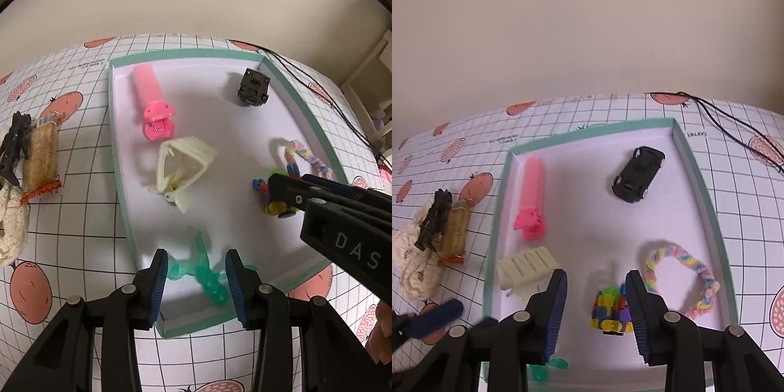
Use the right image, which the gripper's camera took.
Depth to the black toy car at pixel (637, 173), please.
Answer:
22.6 centimeters
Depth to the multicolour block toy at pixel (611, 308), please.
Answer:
15.1 centimeters
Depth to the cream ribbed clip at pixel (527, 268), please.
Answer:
17.6 centimeters
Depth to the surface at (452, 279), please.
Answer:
23.9 centimeters
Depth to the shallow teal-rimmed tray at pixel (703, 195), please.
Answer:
20.0 centimeters
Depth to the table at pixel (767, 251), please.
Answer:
16.9 centimeters
